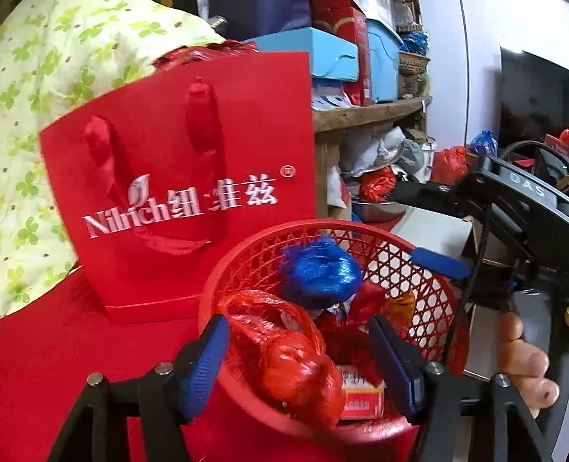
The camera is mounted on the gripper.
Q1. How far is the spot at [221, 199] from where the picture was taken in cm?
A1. approximately 27.8 cm

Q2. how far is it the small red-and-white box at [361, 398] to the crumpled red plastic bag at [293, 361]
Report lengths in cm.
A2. approximately 7.3 cm

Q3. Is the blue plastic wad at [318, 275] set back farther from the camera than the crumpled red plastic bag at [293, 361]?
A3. yes

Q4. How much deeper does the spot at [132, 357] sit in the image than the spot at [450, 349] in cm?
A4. approximately 12.6 cm

